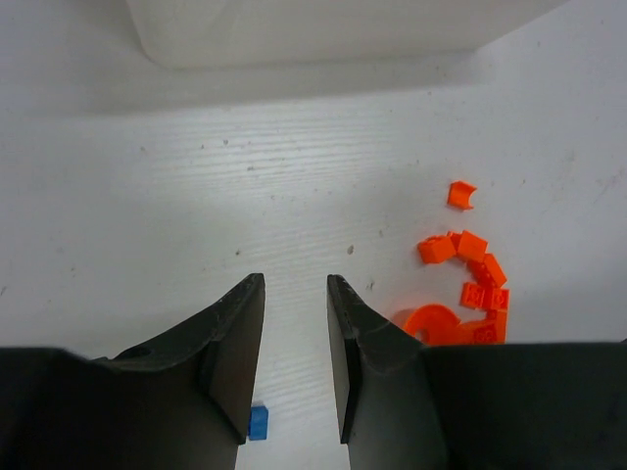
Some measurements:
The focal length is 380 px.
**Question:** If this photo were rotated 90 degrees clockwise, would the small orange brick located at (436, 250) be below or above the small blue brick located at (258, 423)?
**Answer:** Below

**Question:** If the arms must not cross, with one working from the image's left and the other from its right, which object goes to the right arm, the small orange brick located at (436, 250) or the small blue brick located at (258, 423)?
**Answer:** The small orange brick

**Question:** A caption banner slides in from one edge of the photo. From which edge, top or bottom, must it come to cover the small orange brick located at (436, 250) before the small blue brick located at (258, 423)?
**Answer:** Top

